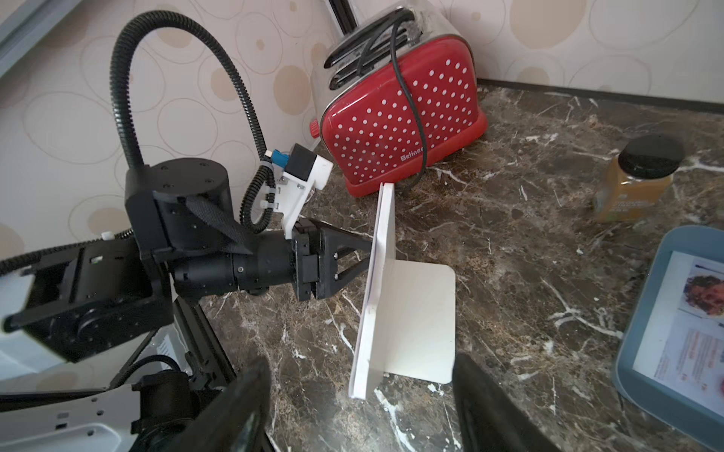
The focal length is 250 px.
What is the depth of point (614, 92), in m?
0.41
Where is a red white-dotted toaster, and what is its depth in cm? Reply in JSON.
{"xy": [365, 126], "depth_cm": 38.2}
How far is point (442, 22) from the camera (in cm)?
35.1
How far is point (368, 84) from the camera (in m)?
0.35
